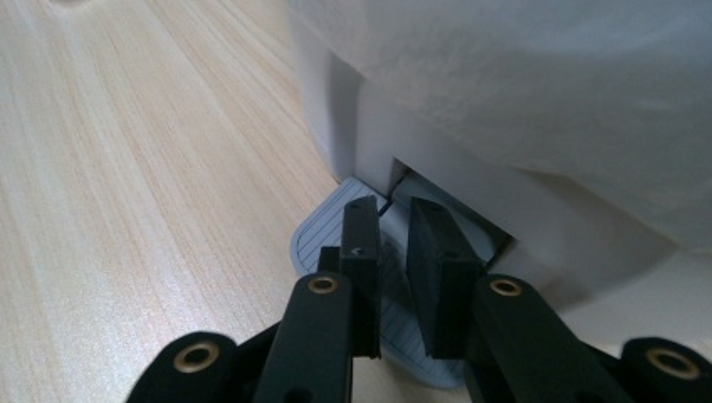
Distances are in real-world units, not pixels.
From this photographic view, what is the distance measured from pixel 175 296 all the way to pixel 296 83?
0.10 m

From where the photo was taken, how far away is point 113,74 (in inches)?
6.32

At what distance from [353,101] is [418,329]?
2.43 inches

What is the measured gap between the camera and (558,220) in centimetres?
6.6

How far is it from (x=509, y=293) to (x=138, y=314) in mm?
106

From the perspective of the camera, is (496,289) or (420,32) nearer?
(420,32)

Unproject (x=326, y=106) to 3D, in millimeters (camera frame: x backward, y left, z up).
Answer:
(-101, 8, 27)

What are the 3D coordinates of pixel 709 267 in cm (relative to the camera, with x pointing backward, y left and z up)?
(-5.5, -5.4, -1.0)

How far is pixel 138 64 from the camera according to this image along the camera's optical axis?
6.47 inches

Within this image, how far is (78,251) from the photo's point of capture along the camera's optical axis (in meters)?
0.12

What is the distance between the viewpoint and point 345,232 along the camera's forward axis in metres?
0.08

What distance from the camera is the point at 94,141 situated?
14.2 centimetres

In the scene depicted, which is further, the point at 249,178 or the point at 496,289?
the point at 249,178

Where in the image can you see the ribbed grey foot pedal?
(335, 239)

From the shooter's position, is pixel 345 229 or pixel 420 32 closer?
pixel 420 32

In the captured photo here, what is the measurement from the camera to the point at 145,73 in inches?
6.37

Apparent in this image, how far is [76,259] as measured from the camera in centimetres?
11.9
